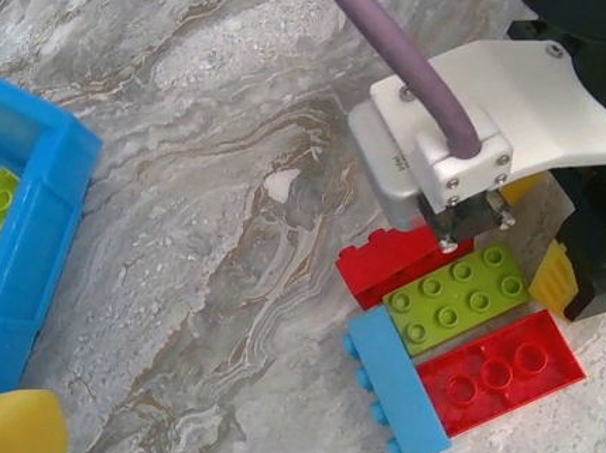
Prompt: A pointer held at the light blue brick at (401, 408) should indicate the red lego at (524, 361). Which way in the image does it aim horizontally, right or left?
A. left B. right
Response: B.

Prompt: Compared with panning right, does panning the camera left carry less or more chance of the red lego at (524, 361) blocking the middle of the view?
A. less B. more
Response: A.

